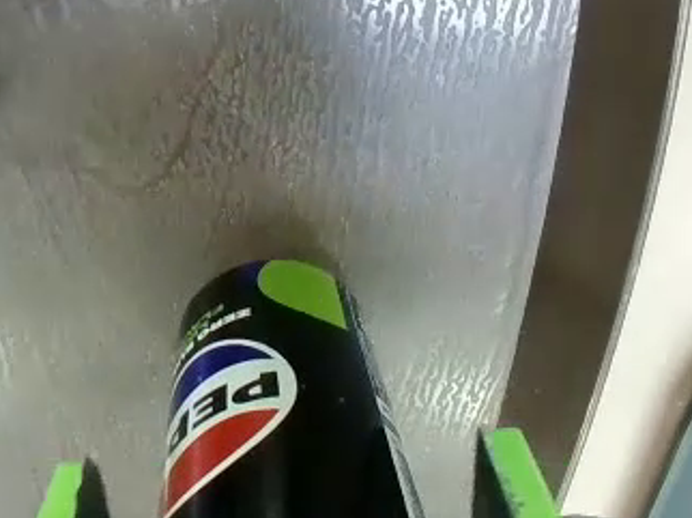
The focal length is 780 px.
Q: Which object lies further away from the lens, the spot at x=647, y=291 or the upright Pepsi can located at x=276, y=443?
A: the spot at x=647, y=291
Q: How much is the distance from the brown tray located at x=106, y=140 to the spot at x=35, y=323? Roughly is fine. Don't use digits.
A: six centimetres
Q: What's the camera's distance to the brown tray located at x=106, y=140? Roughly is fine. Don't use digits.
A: nineteen centimetres
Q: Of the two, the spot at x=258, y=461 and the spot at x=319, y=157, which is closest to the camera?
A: the spot at x=258, y=461
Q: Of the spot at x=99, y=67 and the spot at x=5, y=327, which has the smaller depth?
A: the spot at x=99, y=67
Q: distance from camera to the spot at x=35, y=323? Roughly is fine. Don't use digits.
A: twenty-one centimetres
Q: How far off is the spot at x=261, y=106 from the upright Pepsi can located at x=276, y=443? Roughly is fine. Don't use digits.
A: nine centimetres
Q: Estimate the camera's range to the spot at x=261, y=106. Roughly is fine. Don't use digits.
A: nineteen centimetres
